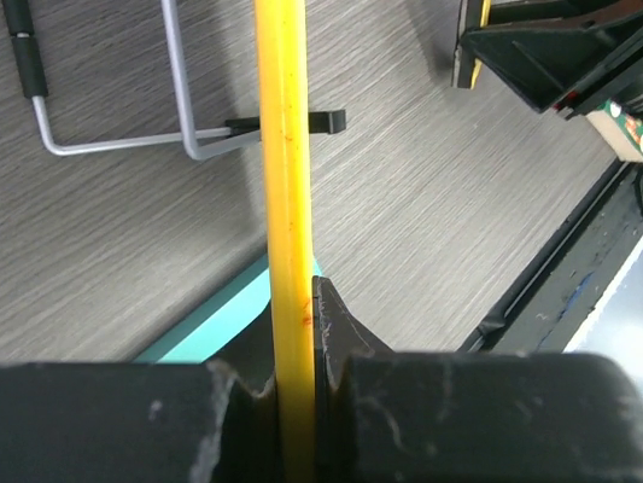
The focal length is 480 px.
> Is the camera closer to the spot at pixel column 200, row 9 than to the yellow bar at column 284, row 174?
no
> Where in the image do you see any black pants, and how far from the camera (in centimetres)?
not visible
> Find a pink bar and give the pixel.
not visible
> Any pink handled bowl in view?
no
